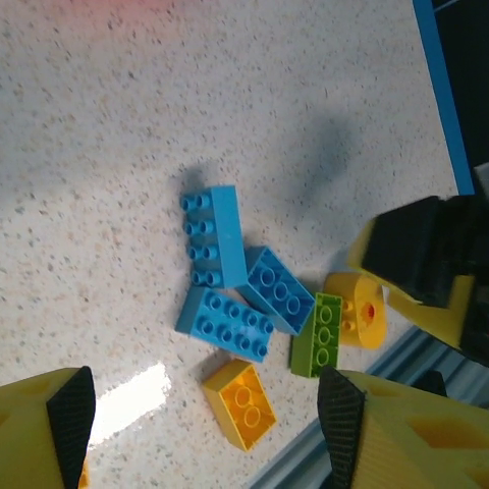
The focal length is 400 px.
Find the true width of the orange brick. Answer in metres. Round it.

0.04

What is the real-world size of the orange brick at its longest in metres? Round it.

0.05

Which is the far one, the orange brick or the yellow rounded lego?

yellow rounded lego

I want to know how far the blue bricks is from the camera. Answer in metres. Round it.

0.26

